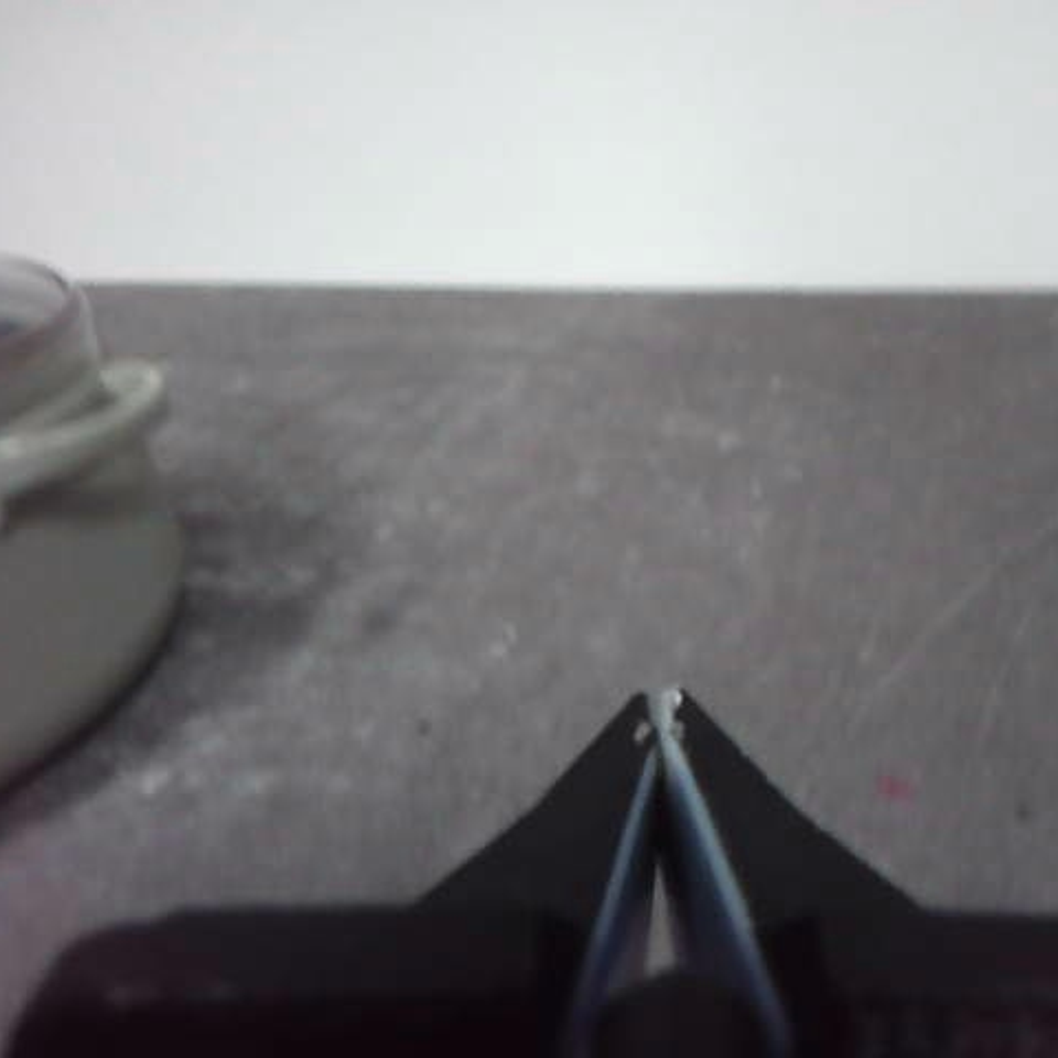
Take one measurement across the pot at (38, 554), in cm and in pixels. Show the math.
Physical size: about 16.6 cm
Opposite edges: (62, 278), (62, 746)
Size in pixels = 746 - 278 = 468 px
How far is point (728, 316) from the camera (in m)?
0.716
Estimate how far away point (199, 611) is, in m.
0.418
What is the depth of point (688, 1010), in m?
0.088
